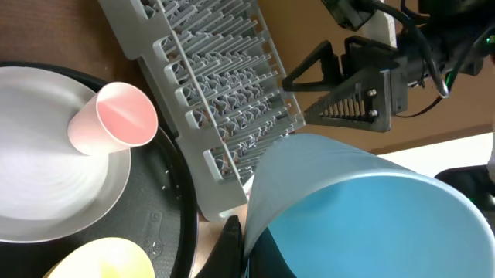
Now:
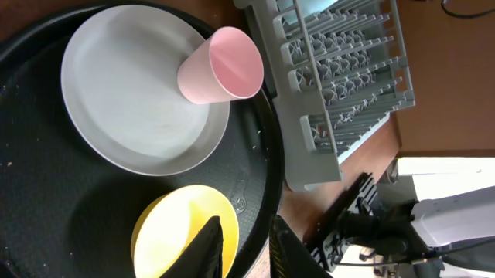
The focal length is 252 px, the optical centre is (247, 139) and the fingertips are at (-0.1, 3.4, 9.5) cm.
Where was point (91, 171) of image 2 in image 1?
out of view
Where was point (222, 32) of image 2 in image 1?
[109, 88]
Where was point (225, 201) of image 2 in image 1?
[137, 250]
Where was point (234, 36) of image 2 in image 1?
[123, 90]
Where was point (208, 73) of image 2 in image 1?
[99, 127]
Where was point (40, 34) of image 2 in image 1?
out of view
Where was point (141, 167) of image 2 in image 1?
[28, 235]
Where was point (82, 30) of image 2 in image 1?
out of view
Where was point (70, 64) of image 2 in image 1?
out of view
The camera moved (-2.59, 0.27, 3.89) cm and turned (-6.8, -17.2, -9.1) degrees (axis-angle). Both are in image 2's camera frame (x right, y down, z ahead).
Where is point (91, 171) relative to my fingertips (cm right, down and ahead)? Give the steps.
Same point in image 1: out of view, so can't triangulate
Depth ≈ 24.3 cm
Right of the camera ≈ -15.2 cm
Down from the camera ≈ 3.0 cm
Offset = (right, down, depth) − fingertips = (-15.2, 3.0, 24.3) − (-0.1, 3.4, 9.5) = (-15.1, -0.4, 14.8) cm
If I closed now, would that point be between the fingertips? no
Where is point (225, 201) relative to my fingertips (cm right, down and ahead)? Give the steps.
Same point in image 1: (137, 250)
Lens distortion: small, but there's too little parallax to triangulate reliably
Depth ≈ 28.9 cm
Right of the camera = (x − centre x) × depth / focal length = (225 − 247) × 28.9 / 252 = -2.5 cm
Down from the camera = (y − centre y) × depth / focal length = (201 − 139) × 28.9 / 252 = 7.1 cm
Offset = (right, down, depth) − fingertips = (-2.5, 7.1, 28.9) − (-0.1, 3.4, 9.5) = (-2.4, 3.7, 19.4) cm
If I closed now, would that point be between the fingertips? no
